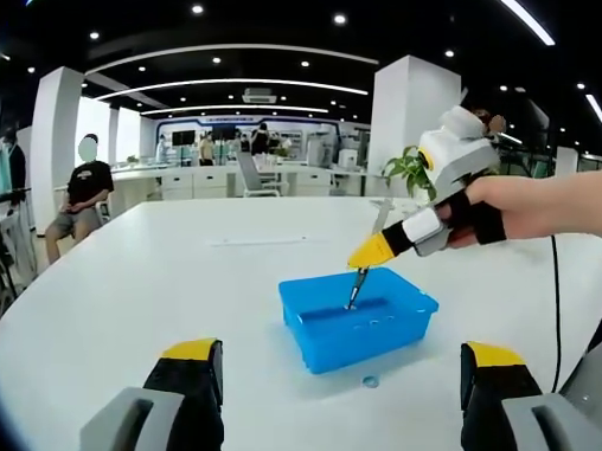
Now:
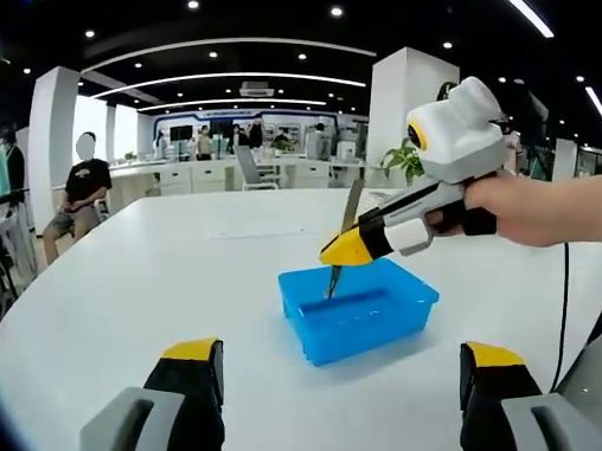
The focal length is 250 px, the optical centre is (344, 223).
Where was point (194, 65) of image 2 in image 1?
[198, 70]
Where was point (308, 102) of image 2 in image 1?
[310, 109]
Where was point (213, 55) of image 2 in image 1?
[217, 60]
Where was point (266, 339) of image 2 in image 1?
[266, 346]
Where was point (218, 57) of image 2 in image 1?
[222, 62]
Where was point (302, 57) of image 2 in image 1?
[305, 64]
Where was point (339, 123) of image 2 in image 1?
[341, 131]
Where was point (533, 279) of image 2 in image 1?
[533, 289]
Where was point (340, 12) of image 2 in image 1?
[344, 20]
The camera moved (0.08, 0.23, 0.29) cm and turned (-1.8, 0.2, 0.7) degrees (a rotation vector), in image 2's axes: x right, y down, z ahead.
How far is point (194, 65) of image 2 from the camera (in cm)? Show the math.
Match in image 1: (198, 70)
Lens distortion: too large to triangulate
Estimated depth ≈ 328.5 cm
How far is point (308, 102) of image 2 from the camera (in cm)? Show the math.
Match in image 1: (310, 109)
Lens distortion: too large to triangulate
Estimated depth ≈ 475.8 cm
